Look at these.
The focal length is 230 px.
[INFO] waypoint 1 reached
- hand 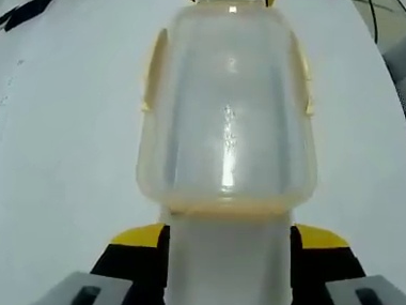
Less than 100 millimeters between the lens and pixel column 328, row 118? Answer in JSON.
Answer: {"result": false}
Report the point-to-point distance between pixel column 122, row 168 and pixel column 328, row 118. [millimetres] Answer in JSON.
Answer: {"result_mm": 211}
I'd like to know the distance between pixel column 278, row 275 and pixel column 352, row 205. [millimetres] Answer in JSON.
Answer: {"result_mm": 92}
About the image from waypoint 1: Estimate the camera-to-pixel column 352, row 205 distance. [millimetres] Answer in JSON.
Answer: {"result_mm": 173}
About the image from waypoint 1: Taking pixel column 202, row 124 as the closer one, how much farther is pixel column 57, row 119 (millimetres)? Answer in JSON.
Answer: {"result_mm": 38}
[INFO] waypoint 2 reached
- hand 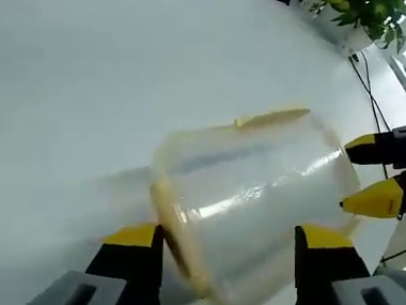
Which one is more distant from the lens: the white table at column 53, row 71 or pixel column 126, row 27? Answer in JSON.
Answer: {"result": "pixel column 126, row 27"}
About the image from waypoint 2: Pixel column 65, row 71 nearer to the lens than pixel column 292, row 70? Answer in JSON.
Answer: {"result": true}
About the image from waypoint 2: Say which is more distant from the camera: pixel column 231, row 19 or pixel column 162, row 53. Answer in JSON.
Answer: {"result": "pixel column 231, row 19"}
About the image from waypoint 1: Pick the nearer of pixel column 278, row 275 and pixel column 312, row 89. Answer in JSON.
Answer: {"result": "pixel column 278, row 275"}
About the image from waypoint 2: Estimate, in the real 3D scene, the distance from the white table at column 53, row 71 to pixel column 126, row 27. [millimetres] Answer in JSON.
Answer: {"result_mm": 108}
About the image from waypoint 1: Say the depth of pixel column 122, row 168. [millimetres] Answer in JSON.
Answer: {"result_mm": 208}
